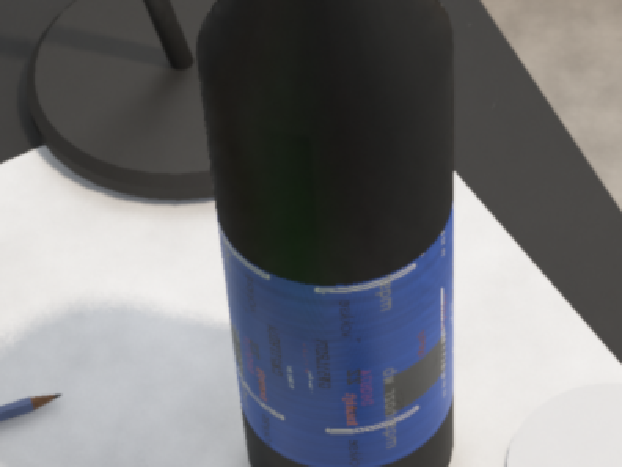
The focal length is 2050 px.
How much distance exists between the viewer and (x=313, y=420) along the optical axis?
793 millimetres

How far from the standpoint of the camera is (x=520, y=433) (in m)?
0.868

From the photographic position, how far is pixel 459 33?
1.034m

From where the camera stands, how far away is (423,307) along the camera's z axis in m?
0.759

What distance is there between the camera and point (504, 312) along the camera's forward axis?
0.916 m

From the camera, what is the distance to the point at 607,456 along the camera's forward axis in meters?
0.858

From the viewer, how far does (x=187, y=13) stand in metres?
1.028

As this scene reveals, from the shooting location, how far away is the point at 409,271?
2.418 ft
